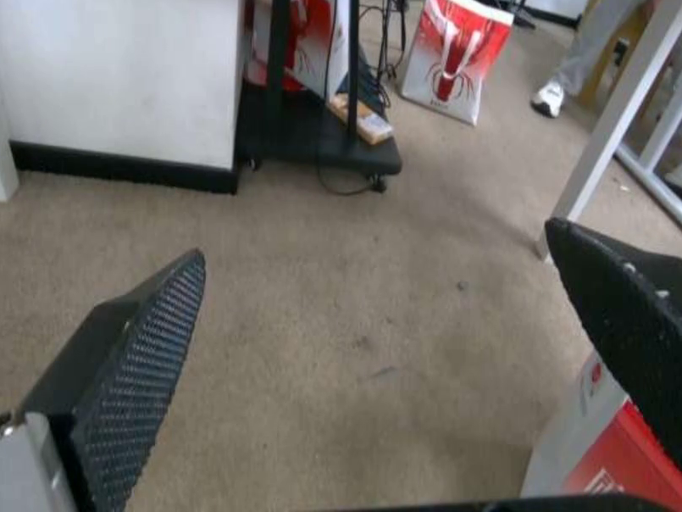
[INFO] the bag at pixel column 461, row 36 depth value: 1.4 m
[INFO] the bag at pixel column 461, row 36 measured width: 0.3 m
